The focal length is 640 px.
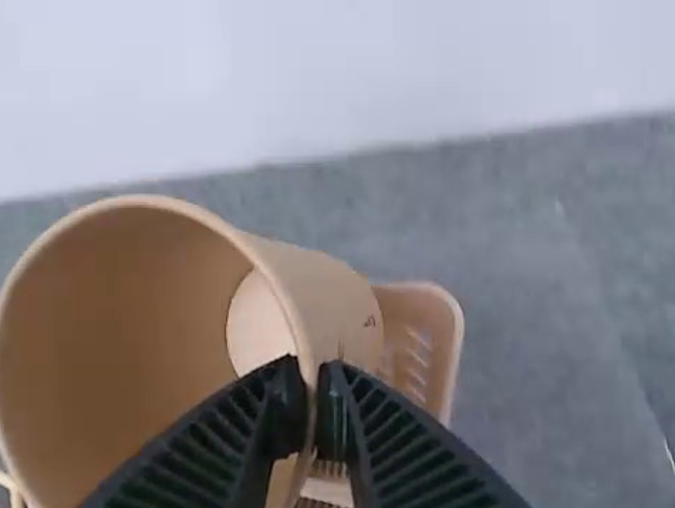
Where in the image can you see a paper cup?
(125, 336)

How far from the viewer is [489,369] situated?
37.6cm

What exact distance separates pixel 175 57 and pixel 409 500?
1.324 ft

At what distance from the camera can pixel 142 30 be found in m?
0.421

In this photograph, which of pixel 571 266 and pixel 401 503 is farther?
pixel 571 266

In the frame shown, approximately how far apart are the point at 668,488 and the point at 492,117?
0.298 metres

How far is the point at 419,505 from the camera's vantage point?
0.292ft

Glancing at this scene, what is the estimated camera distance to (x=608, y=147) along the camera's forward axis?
0.481m

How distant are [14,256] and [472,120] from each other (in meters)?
0.354

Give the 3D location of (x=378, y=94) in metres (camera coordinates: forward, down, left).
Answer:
(0.481, -0.120, -0.031)

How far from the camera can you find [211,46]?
1.429ft

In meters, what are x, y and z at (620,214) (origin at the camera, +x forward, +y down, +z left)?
(0.441, -0.028, -0.197)

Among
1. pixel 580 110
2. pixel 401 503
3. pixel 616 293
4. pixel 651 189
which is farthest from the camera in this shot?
pixel 580 110

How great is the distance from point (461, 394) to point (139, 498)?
0.981 ft

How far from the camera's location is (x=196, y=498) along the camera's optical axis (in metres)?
0.090

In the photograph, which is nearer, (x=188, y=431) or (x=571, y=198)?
(x=188, y=431)

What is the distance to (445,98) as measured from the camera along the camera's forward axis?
19.36 inches

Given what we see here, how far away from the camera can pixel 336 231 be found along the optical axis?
448mm
